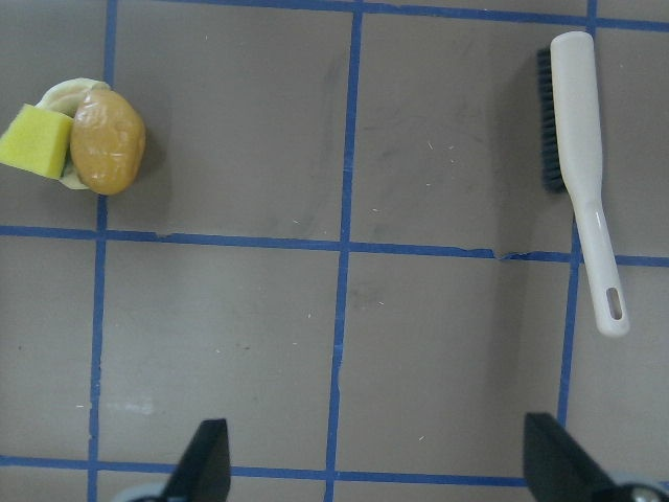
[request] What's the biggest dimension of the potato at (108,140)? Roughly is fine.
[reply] 0.09 metres
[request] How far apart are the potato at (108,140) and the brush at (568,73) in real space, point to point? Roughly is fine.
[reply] 0.41 metres
